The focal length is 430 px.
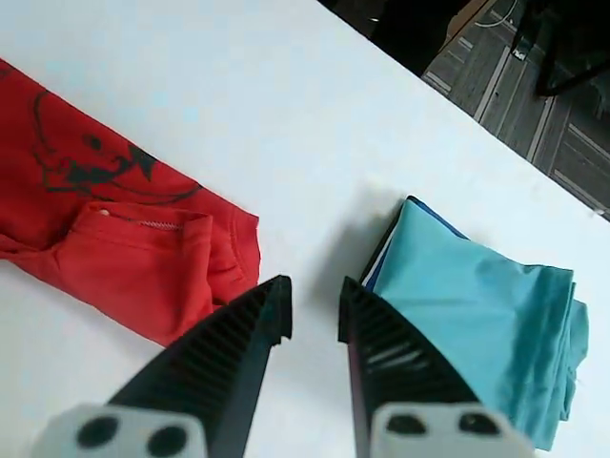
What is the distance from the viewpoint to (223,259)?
1.049 ft

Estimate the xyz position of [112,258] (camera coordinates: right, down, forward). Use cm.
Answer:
(-13.5, 1.9, 28.9)

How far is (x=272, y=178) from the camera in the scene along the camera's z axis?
375mm

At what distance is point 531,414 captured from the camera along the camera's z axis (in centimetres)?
30.3

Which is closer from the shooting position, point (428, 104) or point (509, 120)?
point (428, 104)

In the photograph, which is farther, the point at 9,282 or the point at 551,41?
the point at 551,41

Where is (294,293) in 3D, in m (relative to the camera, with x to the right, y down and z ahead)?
(-0.016, 0.052, 0.350)

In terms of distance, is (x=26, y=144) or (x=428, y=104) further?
(x=428, y=104)

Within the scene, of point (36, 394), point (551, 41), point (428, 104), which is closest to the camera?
point (36, 394)

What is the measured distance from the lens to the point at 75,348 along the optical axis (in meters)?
0.291

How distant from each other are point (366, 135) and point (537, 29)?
5.259 ft

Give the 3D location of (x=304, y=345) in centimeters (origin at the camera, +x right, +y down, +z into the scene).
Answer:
(-0.8, 9.2, 34.0)

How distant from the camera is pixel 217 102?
38.0cm

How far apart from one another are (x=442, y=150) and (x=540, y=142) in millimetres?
1255

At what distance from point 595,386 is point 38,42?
58.6 centimetres

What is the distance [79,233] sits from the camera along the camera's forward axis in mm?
287

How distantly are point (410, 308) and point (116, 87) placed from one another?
0.291 meters

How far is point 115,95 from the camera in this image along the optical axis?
352 millimetres

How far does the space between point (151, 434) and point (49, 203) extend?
11.12 inches

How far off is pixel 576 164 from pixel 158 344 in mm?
1629

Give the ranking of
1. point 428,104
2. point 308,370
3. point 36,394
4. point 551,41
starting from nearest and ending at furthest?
point 36,394, point 308,370, point 428,104, point 551,41

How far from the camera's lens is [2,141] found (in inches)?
11.90

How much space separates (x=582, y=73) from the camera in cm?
141.2
